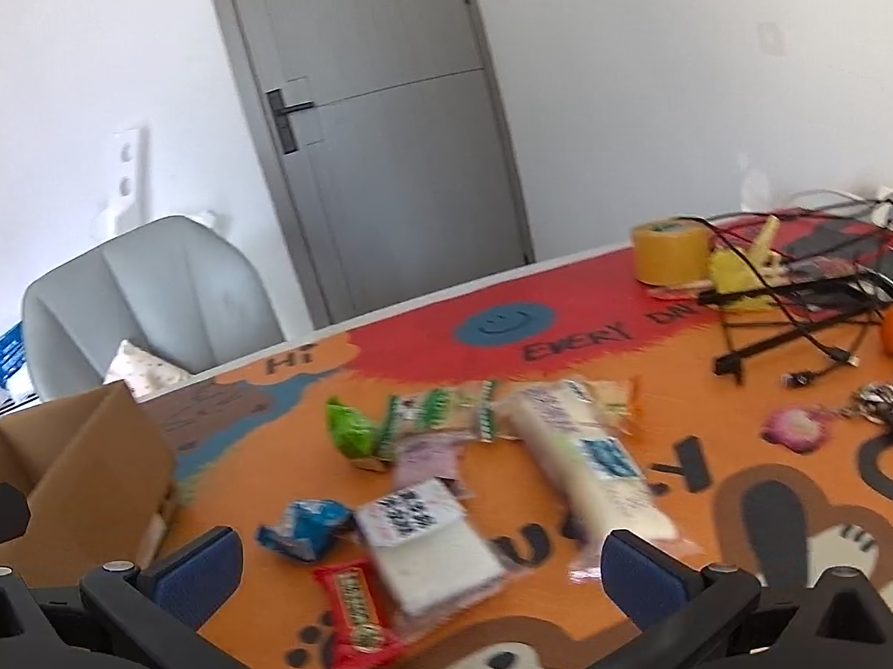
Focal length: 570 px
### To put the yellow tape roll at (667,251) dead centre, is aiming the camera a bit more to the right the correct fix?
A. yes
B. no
A

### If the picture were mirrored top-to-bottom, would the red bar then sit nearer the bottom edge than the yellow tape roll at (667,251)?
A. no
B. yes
A

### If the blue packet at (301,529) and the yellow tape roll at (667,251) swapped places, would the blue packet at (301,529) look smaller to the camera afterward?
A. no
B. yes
B

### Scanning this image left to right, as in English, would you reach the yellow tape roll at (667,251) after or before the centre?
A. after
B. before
A

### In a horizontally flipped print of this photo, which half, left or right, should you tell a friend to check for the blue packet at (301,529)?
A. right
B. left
A

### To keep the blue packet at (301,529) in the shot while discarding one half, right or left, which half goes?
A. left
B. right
B

